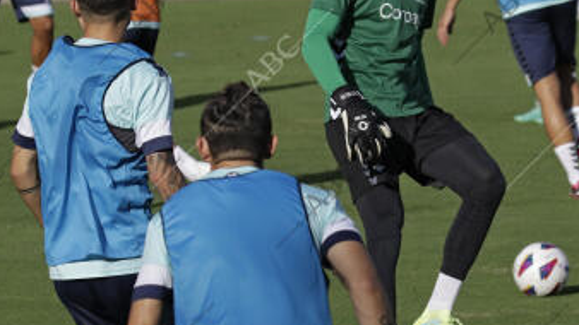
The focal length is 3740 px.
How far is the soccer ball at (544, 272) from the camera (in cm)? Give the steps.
Edge pixels: (512, 269), (569, 269)
Physical size ≈ 28.4 cm
Size in the image = 569 − 512 = 57 px
Distance from the camera = focal length × physical size / size in the image = 3740 × 28.4 / 57 = 1863.4 cm
